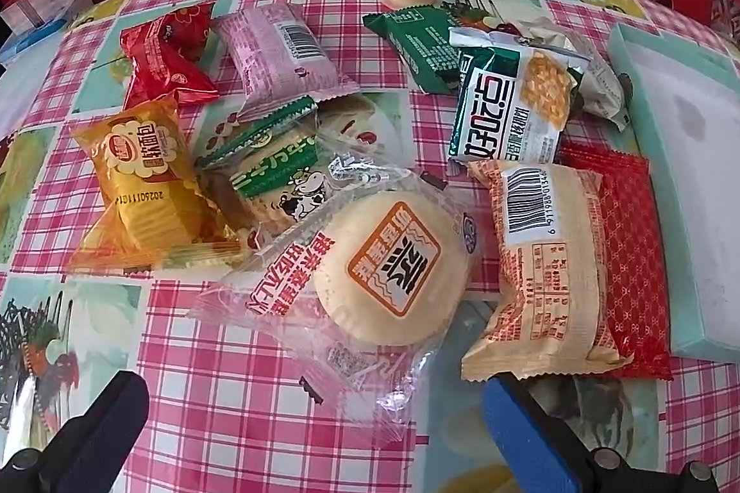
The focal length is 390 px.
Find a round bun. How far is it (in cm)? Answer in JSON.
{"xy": [427, 280], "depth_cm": 12.5}
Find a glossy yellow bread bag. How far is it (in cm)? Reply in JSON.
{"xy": [156, 219], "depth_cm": 15.0}
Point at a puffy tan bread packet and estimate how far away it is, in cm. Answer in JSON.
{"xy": [547, 326], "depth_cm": 11.3}
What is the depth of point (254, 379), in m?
0.156
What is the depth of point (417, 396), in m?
0.144
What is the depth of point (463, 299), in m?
0.158
